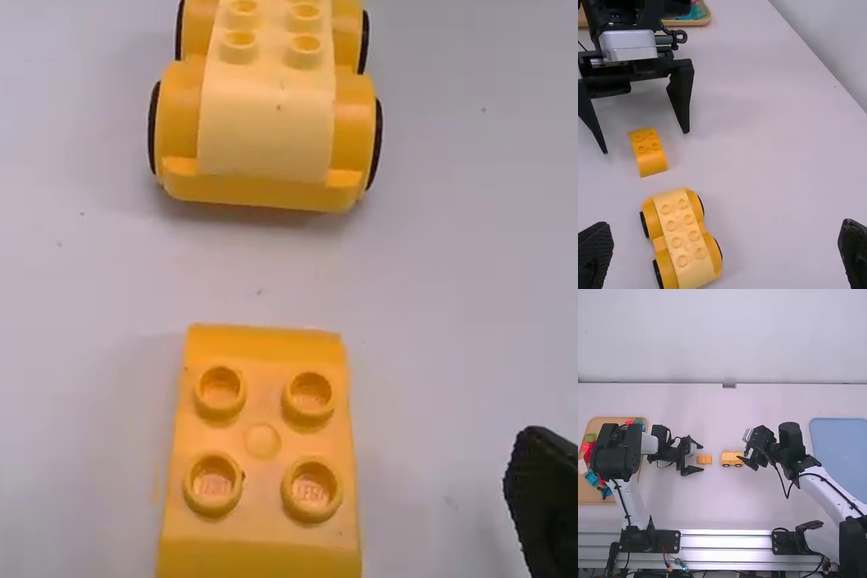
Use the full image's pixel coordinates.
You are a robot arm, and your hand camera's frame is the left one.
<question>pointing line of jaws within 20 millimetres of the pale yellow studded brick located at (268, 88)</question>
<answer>no</answer>
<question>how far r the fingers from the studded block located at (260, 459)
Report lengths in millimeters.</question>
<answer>4</answer>
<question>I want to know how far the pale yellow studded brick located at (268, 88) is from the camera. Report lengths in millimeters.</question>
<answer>131</answer>
